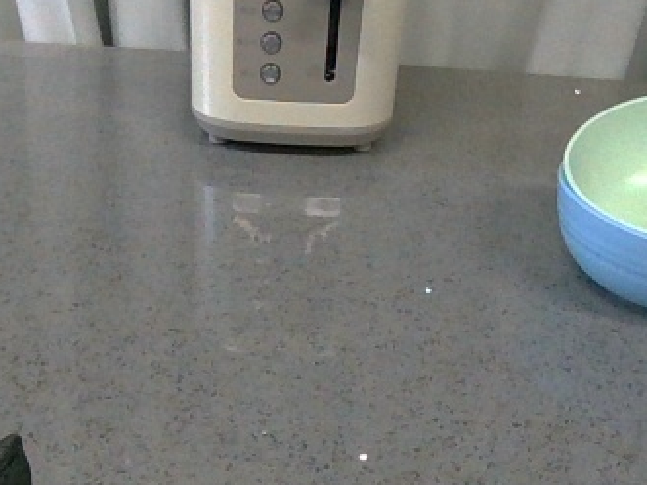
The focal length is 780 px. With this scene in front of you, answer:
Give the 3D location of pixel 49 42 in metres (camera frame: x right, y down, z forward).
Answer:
(-0.286, -0.209, 0.813)

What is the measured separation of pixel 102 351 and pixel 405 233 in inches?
8.28

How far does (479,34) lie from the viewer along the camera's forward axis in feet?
2.603

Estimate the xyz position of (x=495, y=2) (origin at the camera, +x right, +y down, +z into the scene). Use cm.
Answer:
(16.4, -22.9, 78.0)

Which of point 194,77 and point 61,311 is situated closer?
point 61,311

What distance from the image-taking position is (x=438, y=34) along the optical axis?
789 millimetres

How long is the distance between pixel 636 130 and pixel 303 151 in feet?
0.788

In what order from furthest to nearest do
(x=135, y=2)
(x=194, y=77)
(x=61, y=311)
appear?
(x=135, y=2) → (x=194, y=77) → (x=61, y=311)

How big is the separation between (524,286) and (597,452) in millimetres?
136

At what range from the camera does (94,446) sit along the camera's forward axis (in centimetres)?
30.4

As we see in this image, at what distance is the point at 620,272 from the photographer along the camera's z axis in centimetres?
40.2

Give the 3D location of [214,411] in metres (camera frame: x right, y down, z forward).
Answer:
(-0.047, 0.073, 0.330)

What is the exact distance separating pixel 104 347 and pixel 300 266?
0.129 metres

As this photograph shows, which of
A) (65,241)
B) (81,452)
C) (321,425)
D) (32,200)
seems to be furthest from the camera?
(32,200)

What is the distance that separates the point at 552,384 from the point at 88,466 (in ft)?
0.693

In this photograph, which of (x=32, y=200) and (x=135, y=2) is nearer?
(x=32, y=200)

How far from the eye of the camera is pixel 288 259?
456 mm

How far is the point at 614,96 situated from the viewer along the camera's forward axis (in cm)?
76.8

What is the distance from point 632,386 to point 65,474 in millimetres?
257

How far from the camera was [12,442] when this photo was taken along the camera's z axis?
0.301 feet

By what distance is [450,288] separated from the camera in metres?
0.437

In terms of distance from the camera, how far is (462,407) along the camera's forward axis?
344 millimetres

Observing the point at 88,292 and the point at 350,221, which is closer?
the point at 88,292
